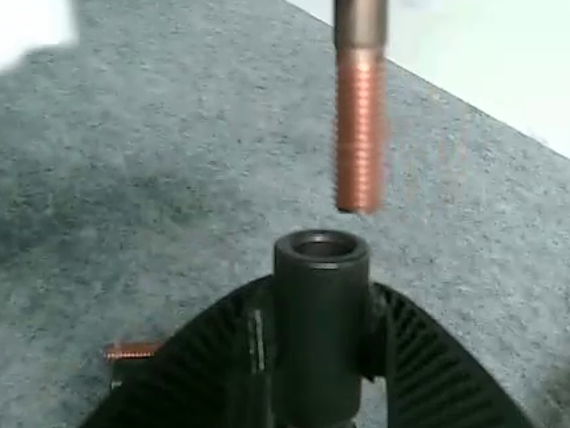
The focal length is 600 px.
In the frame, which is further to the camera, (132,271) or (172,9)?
(172,9)

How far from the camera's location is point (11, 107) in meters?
0.370

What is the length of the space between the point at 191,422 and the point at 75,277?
203mm

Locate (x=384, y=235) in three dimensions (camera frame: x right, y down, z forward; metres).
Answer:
(0.056, 0.013, 0.335)

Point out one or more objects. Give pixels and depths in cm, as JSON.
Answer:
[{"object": "spare bolt", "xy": [129, 351], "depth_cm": 24.4}, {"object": "black sleeve", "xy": [319, 309], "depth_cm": 11.4}]

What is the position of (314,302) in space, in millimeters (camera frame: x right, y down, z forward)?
(6, 17, 113)

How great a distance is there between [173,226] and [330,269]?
0.210 m

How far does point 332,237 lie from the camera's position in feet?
0.417

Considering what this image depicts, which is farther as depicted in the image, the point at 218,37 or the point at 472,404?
the point at 218,37

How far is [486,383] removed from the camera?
92 mm

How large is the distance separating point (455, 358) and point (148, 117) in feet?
1.057

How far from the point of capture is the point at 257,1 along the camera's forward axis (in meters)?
0.590

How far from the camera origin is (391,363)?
101 millimetres

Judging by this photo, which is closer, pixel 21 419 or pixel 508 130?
pixel 21 419

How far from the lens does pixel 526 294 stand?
31.7 cm

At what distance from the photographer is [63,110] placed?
37.6 centimetres

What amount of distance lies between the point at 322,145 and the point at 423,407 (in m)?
0.319

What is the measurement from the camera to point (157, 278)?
0.925 ft
